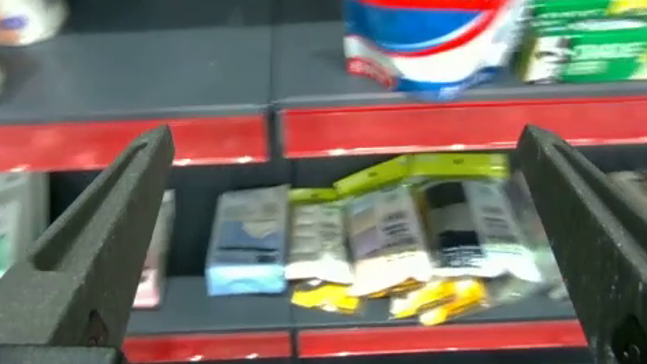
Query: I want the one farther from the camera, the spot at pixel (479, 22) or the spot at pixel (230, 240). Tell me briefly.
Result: My answer is the spot at pixel (230, 240).
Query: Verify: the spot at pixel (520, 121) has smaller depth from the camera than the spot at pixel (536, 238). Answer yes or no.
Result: yes
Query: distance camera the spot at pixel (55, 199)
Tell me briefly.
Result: 78.8 cm or so.
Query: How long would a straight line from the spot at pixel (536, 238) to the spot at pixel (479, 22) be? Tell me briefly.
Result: It comes to 51.4 cm.
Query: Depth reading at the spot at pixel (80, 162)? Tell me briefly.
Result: Approximately 35.4 cm.
